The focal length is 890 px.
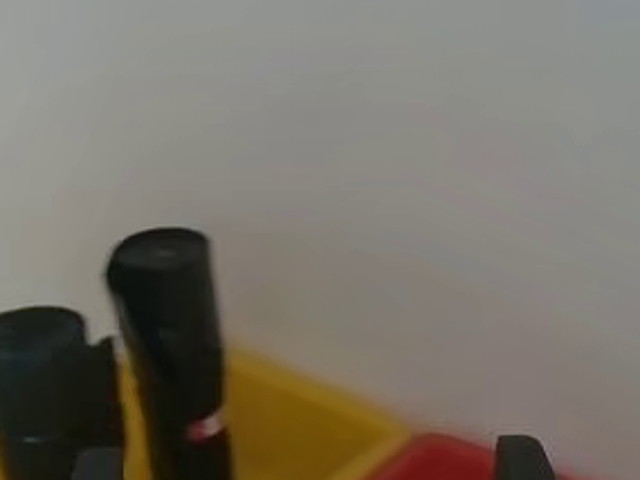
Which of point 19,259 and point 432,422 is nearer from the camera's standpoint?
point 432,422

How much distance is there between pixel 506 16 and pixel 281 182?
14.7 centimetres

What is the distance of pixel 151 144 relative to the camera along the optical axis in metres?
0.502

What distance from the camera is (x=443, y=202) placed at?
1.308ft

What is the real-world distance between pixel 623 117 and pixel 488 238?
7.9 cm

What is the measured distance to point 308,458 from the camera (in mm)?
462

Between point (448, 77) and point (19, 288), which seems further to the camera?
point (19, 288)

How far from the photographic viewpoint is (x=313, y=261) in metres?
0.455

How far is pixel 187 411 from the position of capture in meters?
0.417

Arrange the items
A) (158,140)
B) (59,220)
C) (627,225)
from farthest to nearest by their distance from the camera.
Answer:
1. (59,220)
2. (158,140)
3. (627,225)

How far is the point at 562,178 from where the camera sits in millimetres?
362

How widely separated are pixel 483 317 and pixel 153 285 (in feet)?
0.487

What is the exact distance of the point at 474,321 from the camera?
40.6 centimetres

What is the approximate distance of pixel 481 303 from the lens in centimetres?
40.0

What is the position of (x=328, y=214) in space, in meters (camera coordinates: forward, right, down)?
(0.440, 0.004, -0.012)

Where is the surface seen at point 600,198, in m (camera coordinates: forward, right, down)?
(0.355, 0.110, -0.016)

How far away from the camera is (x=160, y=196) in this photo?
51.0 centimetres

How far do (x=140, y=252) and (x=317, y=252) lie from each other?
0.308 feet

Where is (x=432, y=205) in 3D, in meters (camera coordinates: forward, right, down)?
(0.402, 0.050, -0.015)

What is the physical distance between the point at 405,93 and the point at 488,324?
11.0cm

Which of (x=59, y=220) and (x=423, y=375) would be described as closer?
(x=423, y=375)

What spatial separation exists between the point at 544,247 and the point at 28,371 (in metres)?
0.213

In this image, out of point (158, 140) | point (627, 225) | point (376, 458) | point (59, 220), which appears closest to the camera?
point (627, 225)
